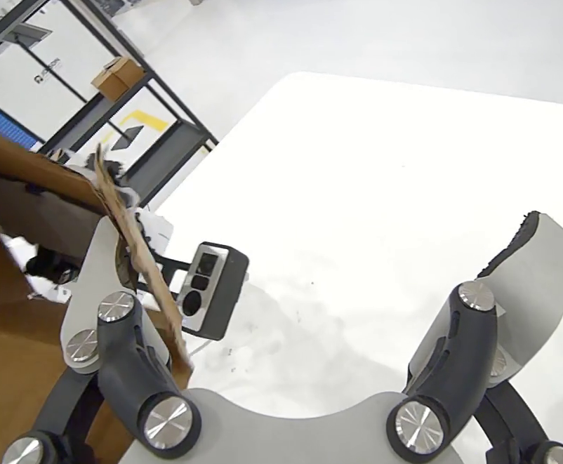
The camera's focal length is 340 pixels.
Can you tell me which is farther away, the table at 406,148 or the spot at pixel 49,48? Answer in a sentence.
Looking at the table at 406,148 and the spot at pixel 49,48, the one further back is the spot at pixel 49,48.
In this picture, how far from the camera is the spot at pixel 445,358? Answer in a sentence.
Looking through the camera, the spot at pixel 445,358 is about 7.2 cm away.
how far away is the spot at pixel 15,194 from the camera in this shot
Answer in a sentence.
The estimated depth of the spot at pixel 15,194 from the camera is 16.2 cm.
Camera distance of the spot at pixel 55,420? Answer in a sentence.
The distance between the lens and the spot at pixel 55,420 is 8.2 cm.
I need to know which is nearer the camera, the spot at pixel 171,40 or the spot at pixel 229,30. Answer in a sentence.
Between the spot at pixel 229,30 and the spot at pixel 171,40, the nearer to the camera turns out to be the spot at pixel 229,30.
Is distance camera to the spot at pixel 238,227 smaller than 110 cm? (yes/no)
Yes
